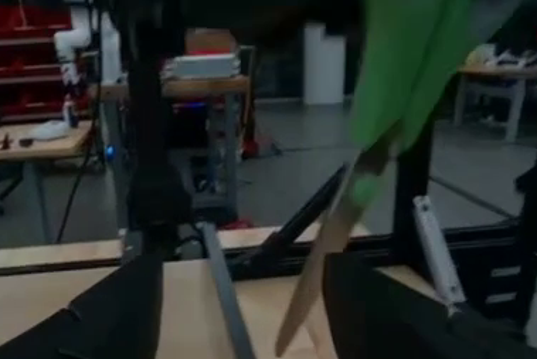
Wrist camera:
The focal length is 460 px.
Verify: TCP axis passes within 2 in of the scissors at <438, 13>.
No
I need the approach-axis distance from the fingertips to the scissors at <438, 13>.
About 1.3 in
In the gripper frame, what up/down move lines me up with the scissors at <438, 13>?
Up: 2.4 in
